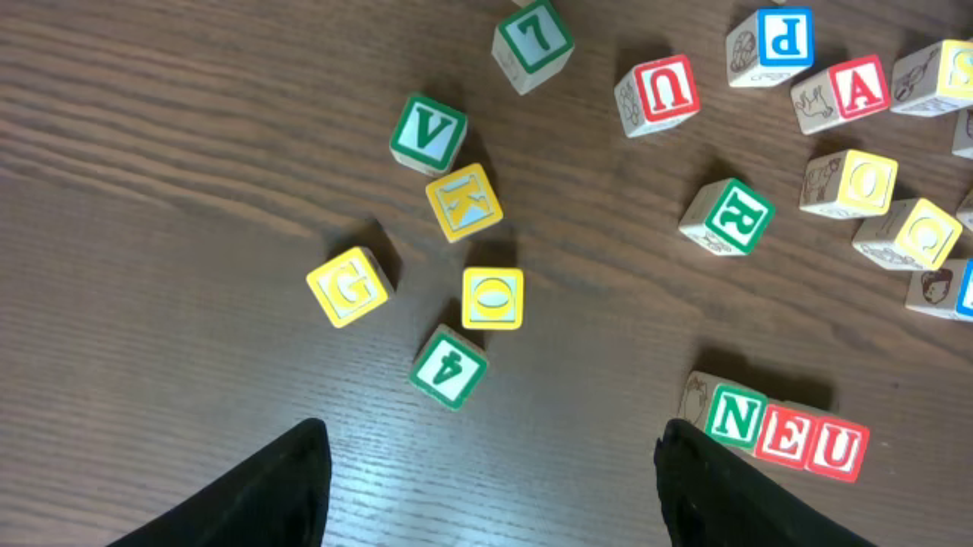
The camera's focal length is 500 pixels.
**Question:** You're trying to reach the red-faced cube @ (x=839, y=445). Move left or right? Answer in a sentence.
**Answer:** The lateral correction needed for the red-faced cube @ (x=839, y=445) is to the right.

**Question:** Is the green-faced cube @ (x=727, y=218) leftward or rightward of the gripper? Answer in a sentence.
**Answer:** Relative to my fingers, the green-faced cube @ (x=727, y=218) is on my right.

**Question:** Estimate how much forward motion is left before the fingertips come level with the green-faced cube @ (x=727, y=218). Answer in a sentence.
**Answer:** In the pointing direction, the distance still to close between the jaws and the green-faced cube @ (x=727, y=218) is 16.9 cm.

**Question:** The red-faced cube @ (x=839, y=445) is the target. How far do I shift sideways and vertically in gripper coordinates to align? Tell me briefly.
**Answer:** Move 18.6 cm to the right and 12.4 cm down.

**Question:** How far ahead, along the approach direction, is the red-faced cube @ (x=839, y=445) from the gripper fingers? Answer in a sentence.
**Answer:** The forward offset of the red-faced cube @ (x=839, y=445) from the gripper's fingertips along the tool axis is 12.3 cm.

